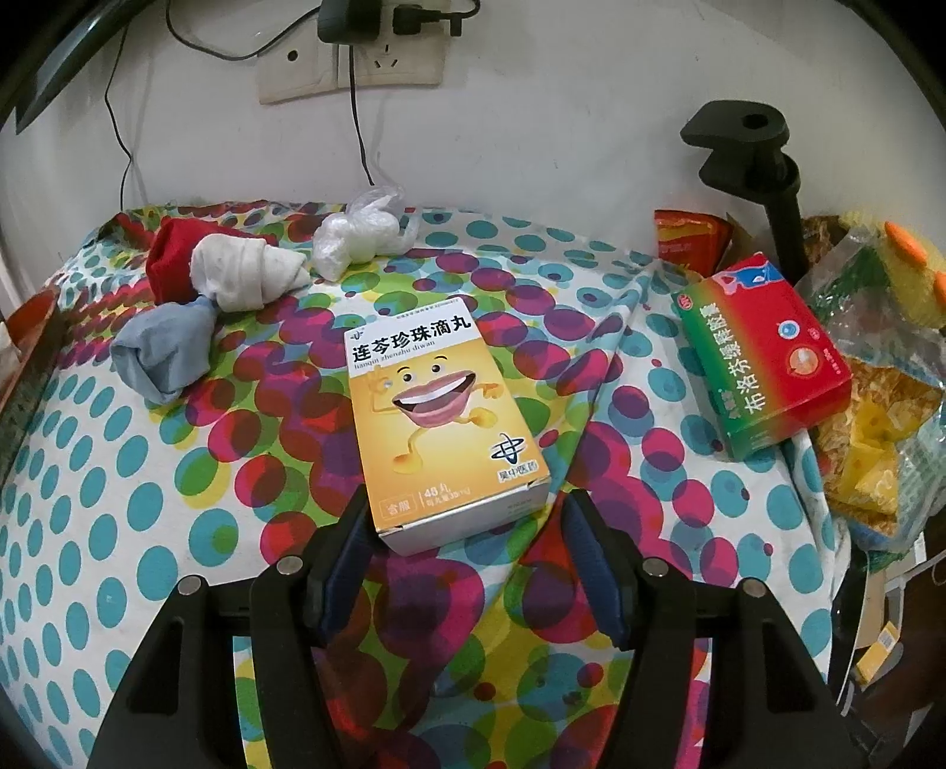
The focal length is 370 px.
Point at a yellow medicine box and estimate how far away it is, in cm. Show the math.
Pixel: (437, 414)
Endpoints: (359, 448), (512, 397)
Span in pixels = √((512 − 359)² + (448 − 397)²) = 161 px
Physical span ≈ 4.9 cm
Depth = focal length × physical span / span in pixels = 370 × 4.9 / 161 = 11.3 cm
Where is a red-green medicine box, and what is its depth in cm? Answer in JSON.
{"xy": [763, 355], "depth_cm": 13.4}
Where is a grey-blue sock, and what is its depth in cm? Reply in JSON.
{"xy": [162, 349], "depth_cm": 12.6}
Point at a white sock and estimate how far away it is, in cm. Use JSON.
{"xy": [242, 278], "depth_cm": 16.4}
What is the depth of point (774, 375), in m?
0.125
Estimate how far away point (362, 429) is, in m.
0.110
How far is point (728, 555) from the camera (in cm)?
11.5
